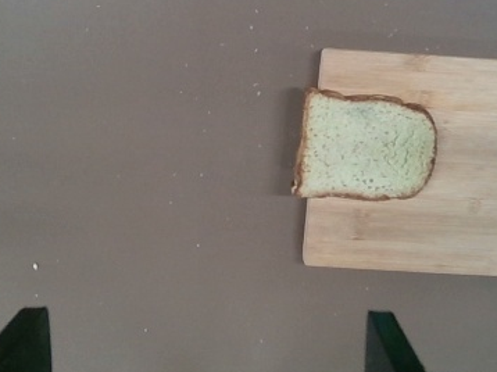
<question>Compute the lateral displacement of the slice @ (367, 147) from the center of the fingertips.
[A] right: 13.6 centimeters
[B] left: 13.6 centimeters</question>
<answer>[A] right: 13.6 centimeters</answer>
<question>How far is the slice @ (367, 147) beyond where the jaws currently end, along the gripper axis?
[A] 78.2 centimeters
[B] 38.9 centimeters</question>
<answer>[B] 38.9 centimeters</answer>
